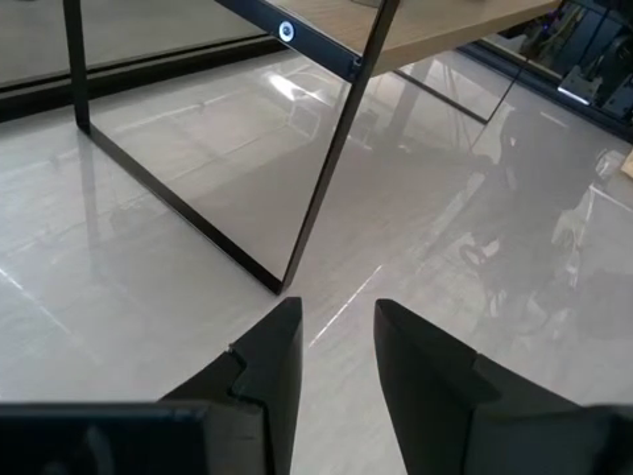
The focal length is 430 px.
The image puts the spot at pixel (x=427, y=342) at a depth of 8 centimeters.
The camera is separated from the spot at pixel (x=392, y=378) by 9 centimeters.
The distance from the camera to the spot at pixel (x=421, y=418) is 8 centimeters.
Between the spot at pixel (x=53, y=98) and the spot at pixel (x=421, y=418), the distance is 37 centimeters.
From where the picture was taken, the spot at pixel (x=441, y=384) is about 7 centimeters away.
